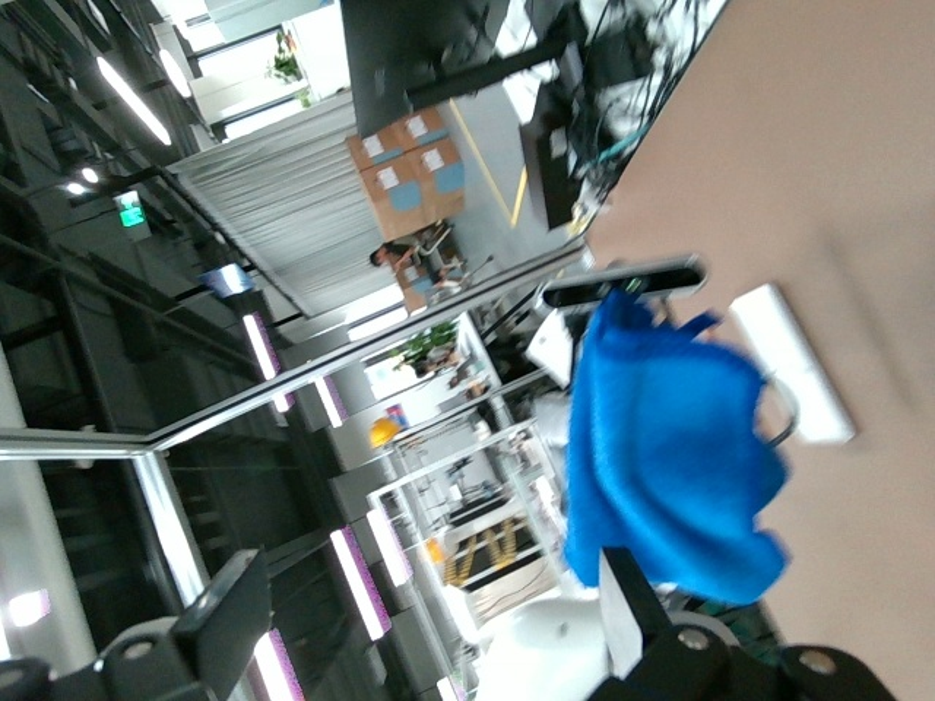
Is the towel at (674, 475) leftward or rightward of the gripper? right
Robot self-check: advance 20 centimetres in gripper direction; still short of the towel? no
